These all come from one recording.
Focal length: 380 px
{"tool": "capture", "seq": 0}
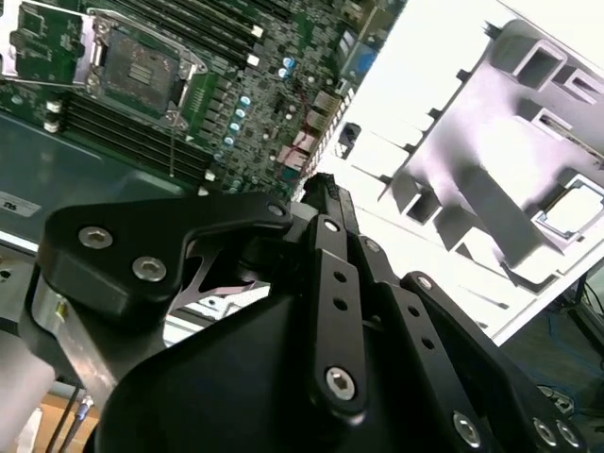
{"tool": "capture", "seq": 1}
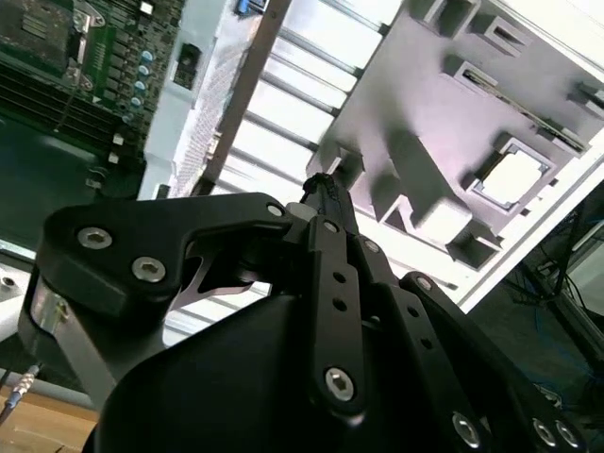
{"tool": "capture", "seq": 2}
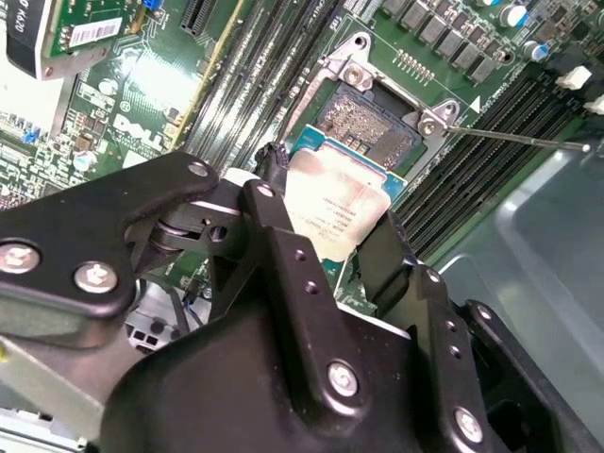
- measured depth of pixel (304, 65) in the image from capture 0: 316 millimeters
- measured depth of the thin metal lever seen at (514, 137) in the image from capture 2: 149 millimeters
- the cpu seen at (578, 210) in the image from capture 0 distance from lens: 375 millimeters
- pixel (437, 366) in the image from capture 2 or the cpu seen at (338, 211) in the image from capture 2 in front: pixel (437, 366) in the image from capture 2
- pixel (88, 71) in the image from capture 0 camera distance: 319 millimeters
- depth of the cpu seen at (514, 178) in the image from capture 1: 353 millimeters
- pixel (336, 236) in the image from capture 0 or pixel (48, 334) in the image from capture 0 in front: pixel (48, 334) in the image from capture 0
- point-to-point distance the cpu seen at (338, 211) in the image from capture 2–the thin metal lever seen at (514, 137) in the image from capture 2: 76 millimeters
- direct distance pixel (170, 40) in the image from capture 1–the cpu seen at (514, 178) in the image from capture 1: 332 millimeters
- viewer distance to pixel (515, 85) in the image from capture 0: 330 millimeters
